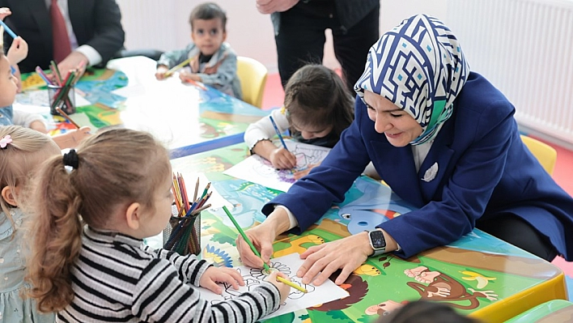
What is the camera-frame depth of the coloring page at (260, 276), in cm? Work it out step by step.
Edges: (197, 288), (349, 295)
Physical size across the view ≈ 31.7 cm
Size in pixels = √((349 - 197)² + (295 - 288)²) = 152 px
Focal length ≈ 650 px
Depth = focal length × physical size / size in pixels = 650 × 31.7 / 152 = 135.6 cm
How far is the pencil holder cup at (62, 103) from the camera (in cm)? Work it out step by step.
Edges: (58, 86), (58, 115)
Physical size across the view ≈ 10.8 cm
Size in pixels = 115 - 86 = 29 px
Depth = focal length × physical size / size in pixels = 650 × 10.8 / 29 = 242.1 cm
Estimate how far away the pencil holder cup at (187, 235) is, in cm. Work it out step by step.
Edges: (182, 216), (182, 255)
Physical size across the view ≈ 8.5 cm
Size in pixels = 255 - 216 = 39 px
Depth = focal length × physical size / size in pixels = 650 × 8.5 / 39 = 141.7 cm
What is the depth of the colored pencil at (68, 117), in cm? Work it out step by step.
Edges: (56, 107), (78, 128)
Physical size across the view ≈ 10.6 cm
Size in pixels = √((78 - 56)² + (128 - 107)²) = 30 px
Depth = focal length × physical size / size in pixels = 650 × 10.6 / 30 = 229.7 cm
